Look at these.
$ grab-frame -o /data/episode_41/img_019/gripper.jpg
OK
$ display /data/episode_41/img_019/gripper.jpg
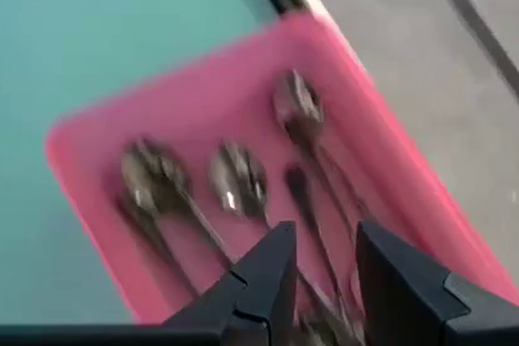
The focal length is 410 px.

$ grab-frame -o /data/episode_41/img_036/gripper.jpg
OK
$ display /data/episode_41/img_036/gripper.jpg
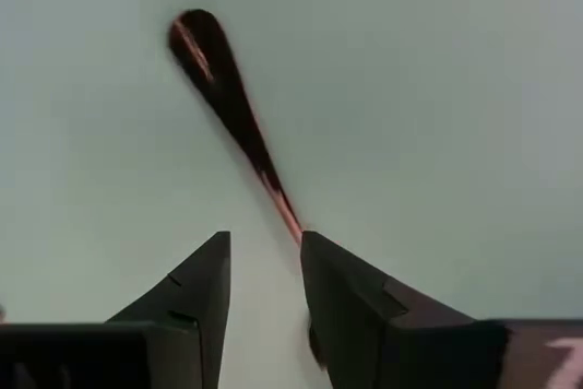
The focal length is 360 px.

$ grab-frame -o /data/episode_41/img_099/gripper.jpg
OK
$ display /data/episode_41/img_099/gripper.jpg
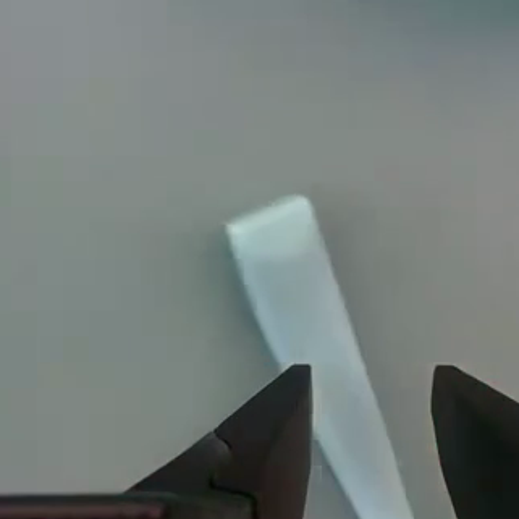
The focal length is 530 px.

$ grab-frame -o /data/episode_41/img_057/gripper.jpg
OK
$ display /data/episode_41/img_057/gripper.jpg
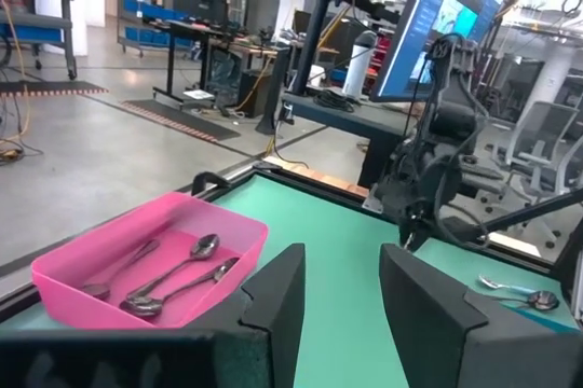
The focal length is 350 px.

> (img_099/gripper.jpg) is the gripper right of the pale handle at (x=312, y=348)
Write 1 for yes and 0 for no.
1
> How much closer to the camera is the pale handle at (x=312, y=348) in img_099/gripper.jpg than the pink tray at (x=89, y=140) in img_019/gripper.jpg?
10.1 centimeters
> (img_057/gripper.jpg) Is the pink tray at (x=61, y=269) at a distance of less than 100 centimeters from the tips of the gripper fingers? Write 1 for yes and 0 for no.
1
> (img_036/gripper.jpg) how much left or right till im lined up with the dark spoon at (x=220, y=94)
left: 1.8 centimeters
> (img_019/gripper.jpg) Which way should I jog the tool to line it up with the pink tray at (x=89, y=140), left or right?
left
